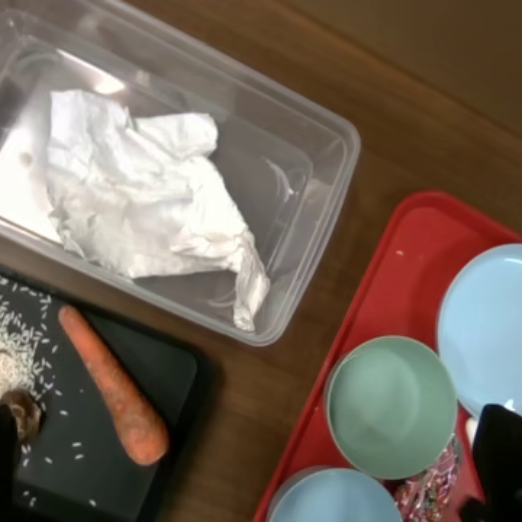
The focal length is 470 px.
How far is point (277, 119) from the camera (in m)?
0.400
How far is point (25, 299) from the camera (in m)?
0.401
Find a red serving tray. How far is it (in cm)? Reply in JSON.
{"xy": [441, 232], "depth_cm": 47.7}
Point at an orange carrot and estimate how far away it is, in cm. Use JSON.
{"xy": [138, 425], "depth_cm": 37.6}
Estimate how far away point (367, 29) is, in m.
0.457
